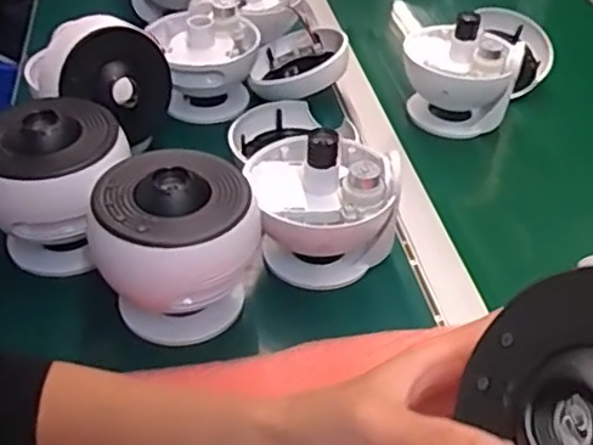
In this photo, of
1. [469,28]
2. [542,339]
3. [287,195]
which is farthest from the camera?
[469,28]

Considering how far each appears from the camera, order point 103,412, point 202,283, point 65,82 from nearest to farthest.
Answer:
point 103,412, point 202,283, point 65,82

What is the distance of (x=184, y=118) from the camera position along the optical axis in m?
0.714

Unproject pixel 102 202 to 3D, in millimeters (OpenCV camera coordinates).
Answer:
(-128, -13, 464)

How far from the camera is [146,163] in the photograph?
0.494m

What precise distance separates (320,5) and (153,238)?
627 mm

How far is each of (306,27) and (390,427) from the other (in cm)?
61.5

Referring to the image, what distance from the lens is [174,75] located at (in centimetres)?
68.7

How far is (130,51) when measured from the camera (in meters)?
0.618

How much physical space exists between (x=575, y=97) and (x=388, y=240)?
0.874 meters

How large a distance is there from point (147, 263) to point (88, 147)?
4.60 inches

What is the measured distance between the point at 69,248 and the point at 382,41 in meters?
0.744

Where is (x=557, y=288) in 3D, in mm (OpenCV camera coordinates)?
(91, 23, 239)

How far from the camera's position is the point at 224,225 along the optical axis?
450 millimetres

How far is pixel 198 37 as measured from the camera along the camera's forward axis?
71.3cm

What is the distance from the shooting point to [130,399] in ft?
1.089

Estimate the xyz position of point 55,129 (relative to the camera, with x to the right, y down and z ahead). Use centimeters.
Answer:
(-17.2, -6.7, 50.3)

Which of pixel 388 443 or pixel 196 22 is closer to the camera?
pixel 388 443

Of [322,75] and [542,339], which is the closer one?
[542,339]

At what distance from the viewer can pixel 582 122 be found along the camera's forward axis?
1.267 metres

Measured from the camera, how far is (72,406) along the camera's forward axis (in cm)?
33.8

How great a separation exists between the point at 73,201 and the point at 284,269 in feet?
0.571

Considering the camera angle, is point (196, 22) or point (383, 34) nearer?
point (196, 22)
